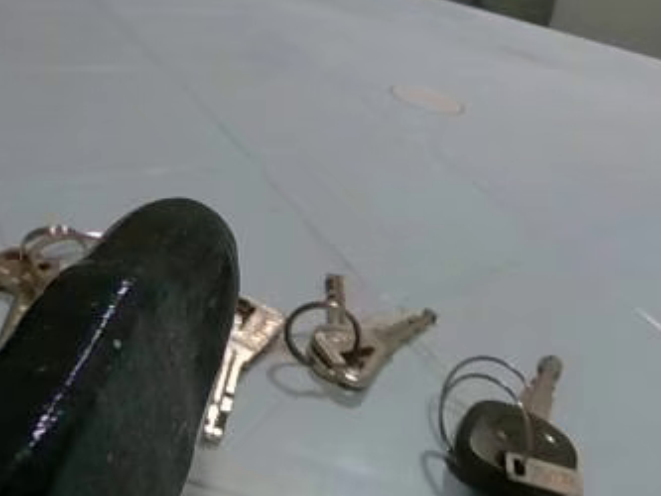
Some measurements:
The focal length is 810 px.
nearer the camera, the surface at (568, 483) or the surface at (656, 298): the surface at (568, 483)
lens-to-surface at (390, 26) distance: 28 inches
the surface at (358, 322) distance from lens: 11 inches
the surface at (471, 457) depth (from camera): 9 inches
shallower of the surface at (499, 183) and the surface at (608, 391): the surface at (608, 391)
line length the surface at (568, 483) to the surface at (390, 26): 22 inches
